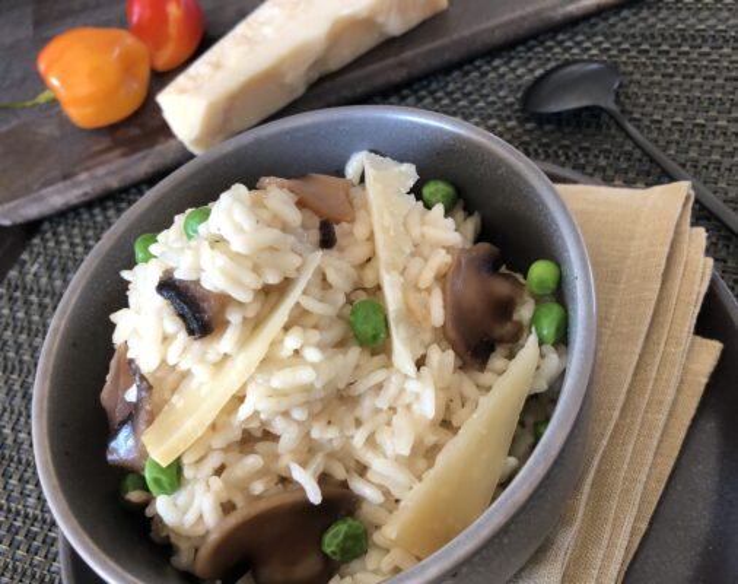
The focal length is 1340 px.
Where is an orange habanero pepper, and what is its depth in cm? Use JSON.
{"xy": [96, 73], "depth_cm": 53.8}
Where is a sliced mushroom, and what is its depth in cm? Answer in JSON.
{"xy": [127, 412], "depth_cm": 38.2}
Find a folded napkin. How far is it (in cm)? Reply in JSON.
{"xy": [633, 373], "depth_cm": 39.6}
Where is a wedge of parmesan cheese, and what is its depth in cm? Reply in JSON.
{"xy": [467, 465], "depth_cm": 35.7}
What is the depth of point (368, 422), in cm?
37.3
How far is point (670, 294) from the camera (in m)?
0.405
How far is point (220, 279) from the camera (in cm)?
35.9
